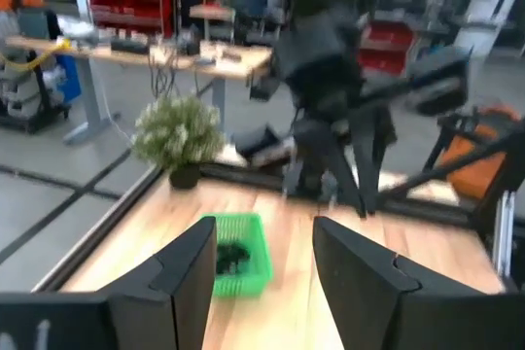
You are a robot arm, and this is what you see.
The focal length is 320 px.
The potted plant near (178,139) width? 17.0 centimetres
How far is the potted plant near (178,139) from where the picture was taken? 62.3 centimetres
